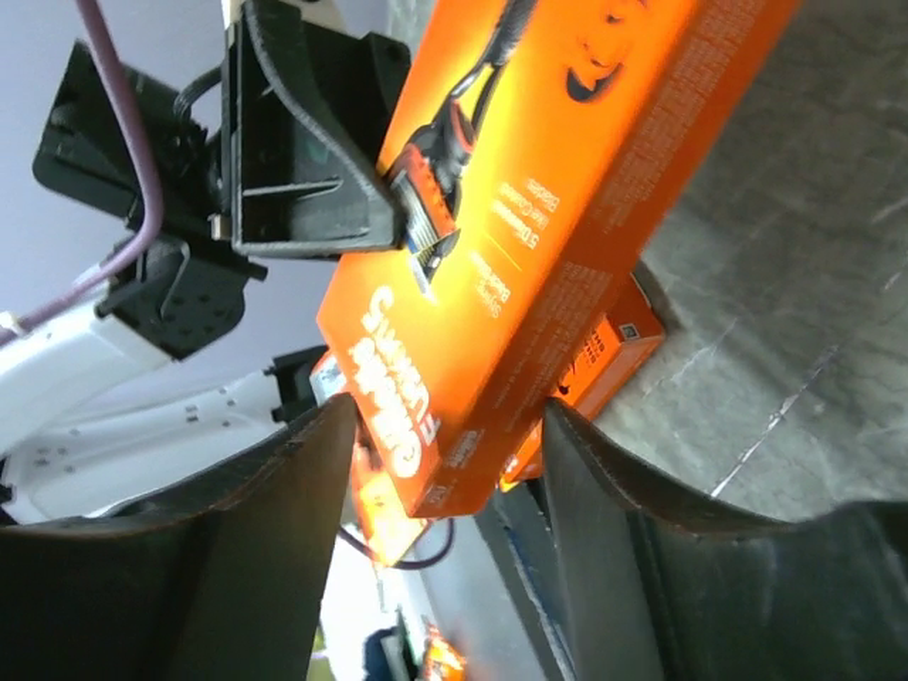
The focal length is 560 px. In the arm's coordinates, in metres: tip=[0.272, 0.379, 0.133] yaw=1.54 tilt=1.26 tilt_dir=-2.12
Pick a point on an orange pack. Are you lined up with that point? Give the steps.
Orange pack: at (554, 124)
Going straight down, the gripper lands at: (445, 406)
Error right in the picture ≈ 0.009 m
Error up in the picture ≈ 0.070 m
Picture right, in the arm's axes = (cos(yaw), sin(yaw)) = (cos(1.54), sin(1.54)) = (0.031, 1.000)
Picture up, in the arm's axes = (-sin(yaw), cos(yaw)) = (-1.000, 0.031)
Move = error right · picture right + error up · picture up = 0.009 · (0.031, 1.000) + 0.070 · (-1.000, 0.031) = (-0.070, 0.011) m
New position = tip + move = (0.272, 0.379) + (-0.070, 0.011) = (0.202, 0.390) m
Distance to move = √((-0.070)² + 0.011²) = 0.071 m
Lined up (within 0.02 m)? 0.071 ≥ 0.02, so no
